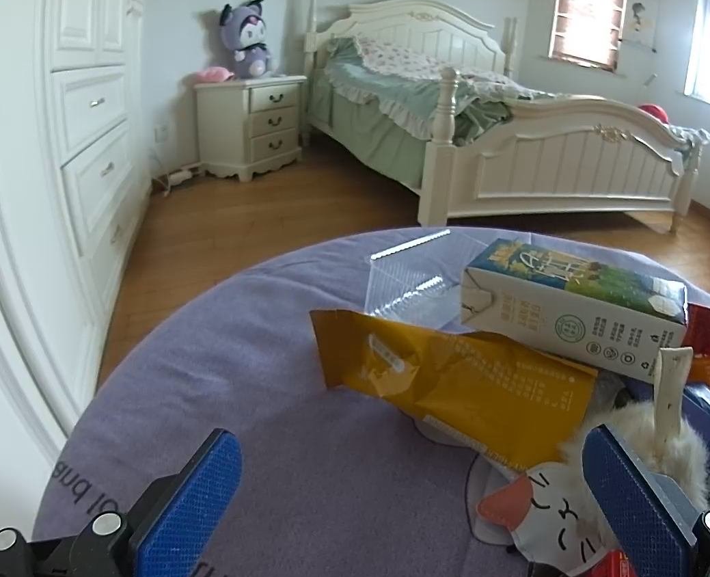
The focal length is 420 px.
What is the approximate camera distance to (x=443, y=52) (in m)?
3.19

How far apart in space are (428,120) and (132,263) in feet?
4.24

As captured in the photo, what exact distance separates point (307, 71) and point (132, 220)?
6.431 ft

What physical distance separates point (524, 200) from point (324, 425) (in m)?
1.69

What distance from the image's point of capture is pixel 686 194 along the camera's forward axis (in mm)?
2000

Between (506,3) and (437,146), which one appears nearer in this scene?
(437,146)

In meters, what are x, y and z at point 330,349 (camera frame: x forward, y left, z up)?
(0.226, 0.014, -0.032)

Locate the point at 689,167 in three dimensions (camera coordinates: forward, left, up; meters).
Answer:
(1.920, -2.023, 0.807)

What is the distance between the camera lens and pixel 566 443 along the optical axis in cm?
17.0

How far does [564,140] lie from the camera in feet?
5.14

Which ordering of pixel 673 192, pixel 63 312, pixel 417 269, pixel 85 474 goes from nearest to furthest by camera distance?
pixel 85 474 < pixel 417 269 < pixel 63 312 < pixel 673 192

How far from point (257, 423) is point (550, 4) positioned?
4391 mm

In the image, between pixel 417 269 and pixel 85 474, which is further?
pixel 417 269

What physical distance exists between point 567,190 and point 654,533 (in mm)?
1963

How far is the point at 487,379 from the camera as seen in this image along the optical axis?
192 mm

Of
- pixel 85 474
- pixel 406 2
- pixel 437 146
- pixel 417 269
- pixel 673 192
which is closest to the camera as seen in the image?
pixel 85 474

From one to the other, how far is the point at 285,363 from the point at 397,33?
3497 mm

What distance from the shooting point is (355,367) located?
222mm

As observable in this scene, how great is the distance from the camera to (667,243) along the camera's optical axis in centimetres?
199.2

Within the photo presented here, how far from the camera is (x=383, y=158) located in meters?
1.88

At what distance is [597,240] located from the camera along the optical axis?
1892mm

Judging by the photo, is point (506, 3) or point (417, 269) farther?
point (506, 3)

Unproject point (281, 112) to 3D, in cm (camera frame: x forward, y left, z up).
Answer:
(250.0, 48.6, 112.0)
